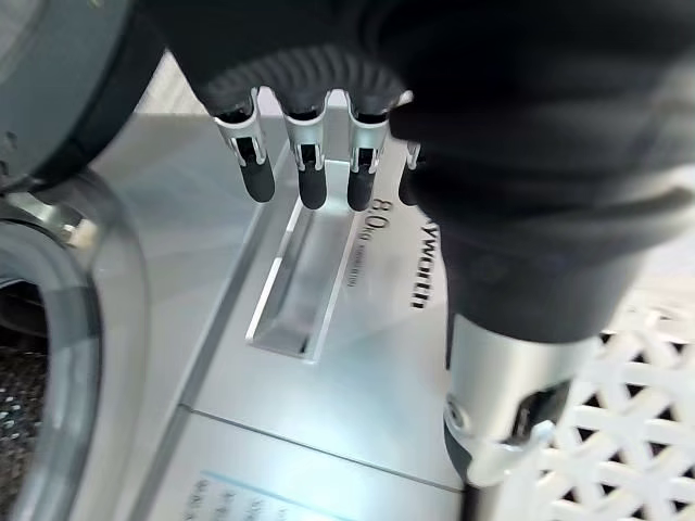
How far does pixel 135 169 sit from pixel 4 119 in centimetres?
7.4

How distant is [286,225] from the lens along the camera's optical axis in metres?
0.220

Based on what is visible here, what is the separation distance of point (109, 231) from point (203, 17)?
0.228 m

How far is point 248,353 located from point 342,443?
71 millimetres

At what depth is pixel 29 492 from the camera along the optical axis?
17.9 centimetres

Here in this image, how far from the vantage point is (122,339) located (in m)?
0.204

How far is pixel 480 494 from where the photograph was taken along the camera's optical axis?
5.84 inches

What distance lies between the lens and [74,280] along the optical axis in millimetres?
231

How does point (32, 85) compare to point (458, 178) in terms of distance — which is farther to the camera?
point (32, 85)

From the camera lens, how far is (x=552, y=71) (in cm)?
4.2

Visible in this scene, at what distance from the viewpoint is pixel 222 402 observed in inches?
7.11

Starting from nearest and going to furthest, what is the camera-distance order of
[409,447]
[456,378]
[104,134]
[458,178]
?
[458,178]
[456,378]
[409,447]
[104,134]

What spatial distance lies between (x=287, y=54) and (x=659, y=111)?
61 millimetres

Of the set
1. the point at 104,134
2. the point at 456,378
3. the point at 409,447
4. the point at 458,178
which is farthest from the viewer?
the point at 104,134

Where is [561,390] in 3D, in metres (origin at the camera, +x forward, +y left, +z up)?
(0.073, -0.045, -0.024)

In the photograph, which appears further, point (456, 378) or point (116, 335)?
point (116, 335)

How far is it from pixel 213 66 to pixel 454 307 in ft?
0.249

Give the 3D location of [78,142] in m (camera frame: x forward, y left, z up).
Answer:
(0.200, 0.163, 0.082)

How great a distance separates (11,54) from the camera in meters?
0.195

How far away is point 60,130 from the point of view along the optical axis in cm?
19.5

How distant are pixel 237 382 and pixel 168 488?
5.7 cm

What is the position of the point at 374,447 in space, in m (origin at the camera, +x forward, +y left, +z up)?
(0.163, -0.009, -0.080)
